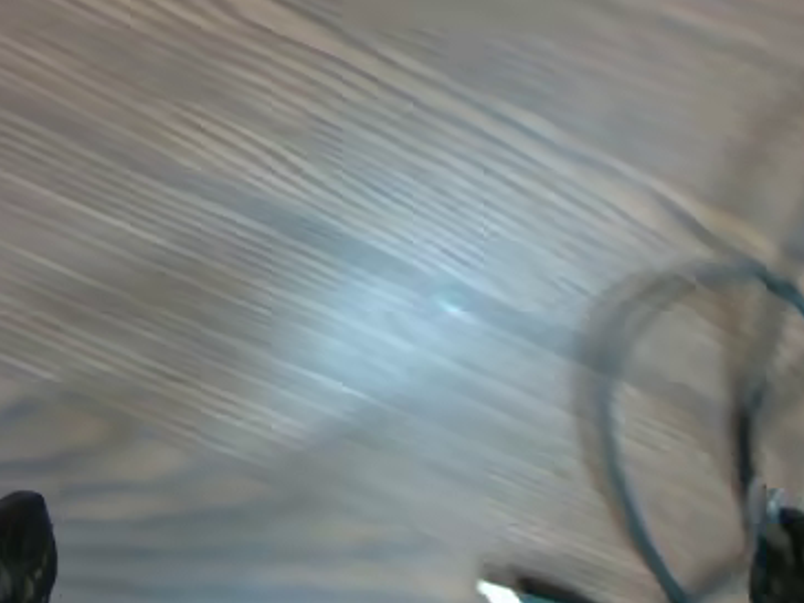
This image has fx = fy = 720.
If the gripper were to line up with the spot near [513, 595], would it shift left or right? right
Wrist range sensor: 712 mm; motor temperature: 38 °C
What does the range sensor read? The wrist range sensor reads 712 mm.
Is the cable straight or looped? The cable is looped.
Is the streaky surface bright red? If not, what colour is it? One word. Grey
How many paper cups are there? There are no paper cups in view.
